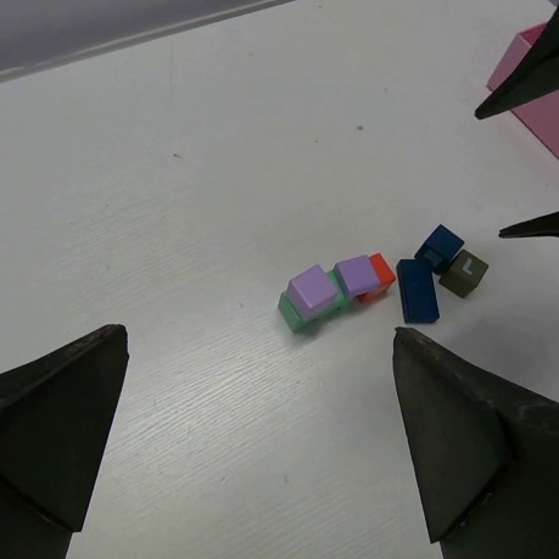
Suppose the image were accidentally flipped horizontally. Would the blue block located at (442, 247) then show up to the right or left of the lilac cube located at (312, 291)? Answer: left
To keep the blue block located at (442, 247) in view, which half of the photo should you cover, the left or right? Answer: left
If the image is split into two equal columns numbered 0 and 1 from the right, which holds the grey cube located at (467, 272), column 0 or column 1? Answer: column 0
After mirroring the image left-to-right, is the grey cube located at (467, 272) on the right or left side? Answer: left
